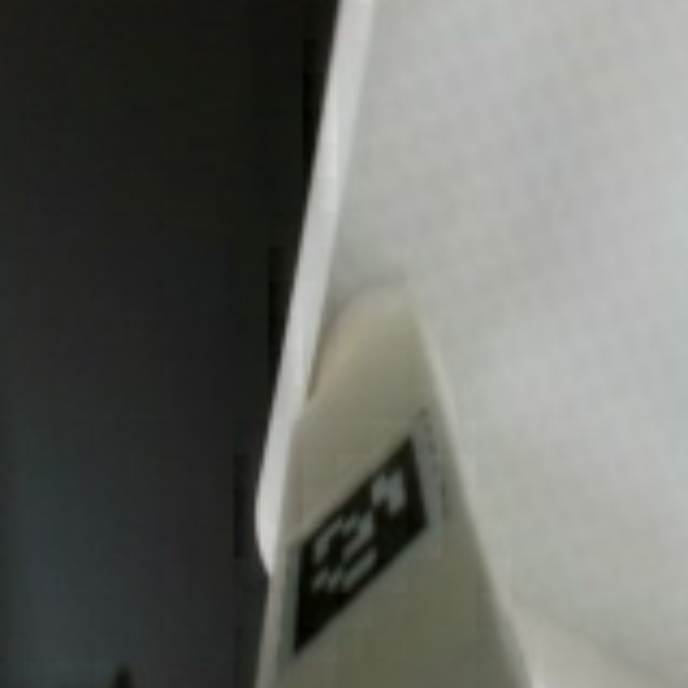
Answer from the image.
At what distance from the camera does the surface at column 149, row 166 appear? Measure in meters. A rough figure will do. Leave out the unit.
0.17
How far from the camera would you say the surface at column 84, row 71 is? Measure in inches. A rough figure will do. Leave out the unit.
7
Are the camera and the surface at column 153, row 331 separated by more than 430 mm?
No
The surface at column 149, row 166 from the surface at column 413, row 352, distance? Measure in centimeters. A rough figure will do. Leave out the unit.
8
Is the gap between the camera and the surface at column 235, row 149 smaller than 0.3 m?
Yes
